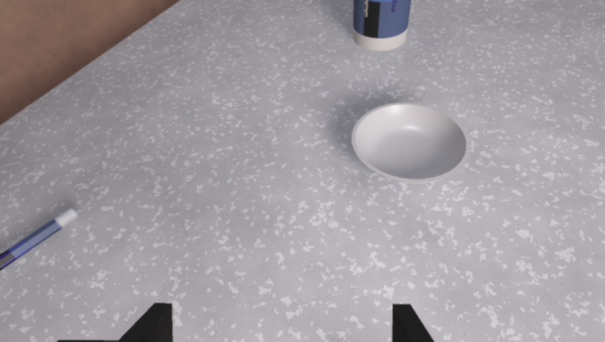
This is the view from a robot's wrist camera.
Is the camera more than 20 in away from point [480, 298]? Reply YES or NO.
NO
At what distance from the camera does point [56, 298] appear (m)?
0.269 m
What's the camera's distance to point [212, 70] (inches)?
17.3 in
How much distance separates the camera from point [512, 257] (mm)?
265 mm
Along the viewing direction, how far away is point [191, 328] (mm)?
249 mm
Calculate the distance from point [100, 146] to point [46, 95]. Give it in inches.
4.9 in
